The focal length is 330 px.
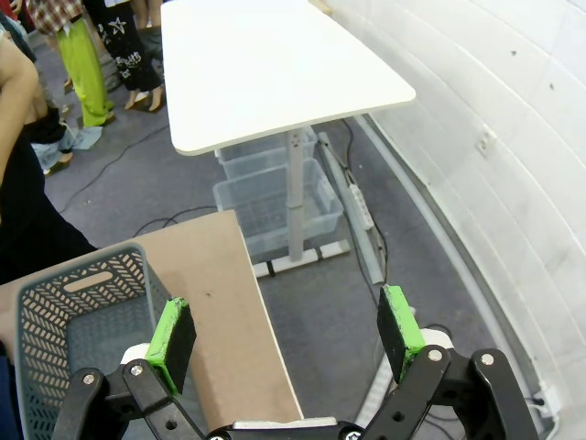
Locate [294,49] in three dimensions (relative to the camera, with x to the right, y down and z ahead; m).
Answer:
(0.004, -0.511, 0.867)

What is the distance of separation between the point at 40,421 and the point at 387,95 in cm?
90.0

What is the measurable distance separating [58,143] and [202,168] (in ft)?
3.59

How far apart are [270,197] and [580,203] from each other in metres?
1.36

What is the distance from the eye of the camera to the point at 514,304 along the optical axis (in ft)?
3.82

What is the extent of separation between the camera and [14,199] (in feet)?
1.74

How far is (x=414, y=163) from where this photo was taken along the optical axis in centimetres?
167.0

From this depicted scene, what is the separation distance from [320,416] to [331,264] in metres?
0.66

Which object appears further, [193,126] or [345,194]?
[345,194]

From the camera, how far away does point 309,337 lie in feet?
4.32

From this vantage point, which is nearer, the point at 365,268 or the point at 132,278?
the point at 132,278

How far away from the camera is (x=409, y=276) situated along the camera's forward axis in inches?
56.76

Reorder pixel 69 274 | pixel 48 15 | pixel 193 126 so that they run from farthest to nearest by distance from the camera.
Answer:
pixel 48 15 → pixel 193 126 → pixel 69 274

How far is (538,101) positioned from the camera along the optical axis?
79.1 cm

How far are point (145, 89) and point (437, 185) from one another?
2.05 metres

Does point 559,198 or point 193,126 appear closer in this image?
point 193,126

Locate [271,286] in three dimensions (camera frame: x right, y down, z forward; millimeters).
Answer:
(-93, 256, 1436)

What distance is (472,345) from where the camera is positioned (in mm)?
1245

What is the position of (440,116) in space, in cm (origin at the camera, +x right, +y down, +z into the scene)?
(65.6, -49.0, 133.0)

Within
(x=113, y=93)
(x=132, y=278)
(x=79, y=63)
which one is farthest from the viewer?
(x=113, y=93)

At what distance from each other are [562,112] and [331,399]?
1286mm

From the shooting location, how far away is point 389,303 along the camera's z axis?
11.6 centimetres

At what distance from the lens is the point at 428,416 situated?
110.6cm
